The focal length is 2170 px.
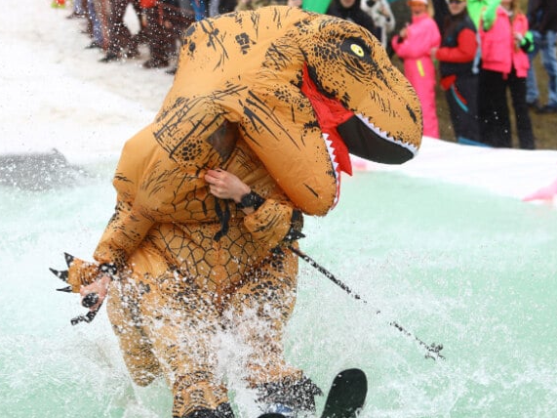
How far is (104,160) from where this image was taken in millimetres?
17067

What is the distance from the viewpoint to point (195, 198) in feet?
26.7

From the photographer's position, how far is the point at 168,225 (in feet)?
27.9

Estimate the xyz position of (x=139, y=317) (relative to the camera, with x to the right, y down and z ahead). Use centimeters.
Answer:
(-55, 43, 860)

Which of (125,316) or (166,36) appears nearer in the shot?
(125,316)

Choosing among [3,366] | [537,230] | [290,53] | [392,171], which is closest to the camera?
[290,53]

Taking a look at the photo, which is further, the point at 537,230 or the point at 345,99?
the point at 537,230

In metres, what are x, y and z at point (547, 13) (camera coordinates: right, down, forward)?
(2.61, -1.90, 21.02)

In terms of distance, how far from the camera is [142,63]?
2291 cm

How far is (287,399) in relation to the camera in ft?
27.0

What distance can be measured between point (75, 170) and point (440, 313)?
5.88 m

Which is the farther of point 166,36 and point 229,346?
point 166,36

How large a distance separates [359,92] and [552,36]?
13.4 m

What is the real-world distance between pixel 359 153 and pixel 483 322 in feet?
8.83

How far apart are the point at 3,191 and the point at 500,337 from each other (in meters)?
5.82

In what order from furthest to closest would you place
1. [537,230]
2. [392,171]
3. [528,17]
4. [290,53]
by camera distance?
[528,17]
[392,171]
[537,230]
[290,53]

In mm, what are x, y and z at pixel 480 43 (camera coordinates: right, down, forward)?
(1730, -1416, 18564)

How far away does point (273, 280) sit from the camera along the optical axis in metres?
8.65

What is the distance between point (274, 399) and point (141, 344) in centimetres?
80

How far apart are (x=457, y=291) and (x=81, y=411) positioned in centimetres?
300

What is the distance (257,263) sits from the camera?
8.66 metres

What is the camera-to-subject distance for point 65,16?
2598cm

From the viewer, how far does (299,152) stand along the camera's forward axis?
790cm
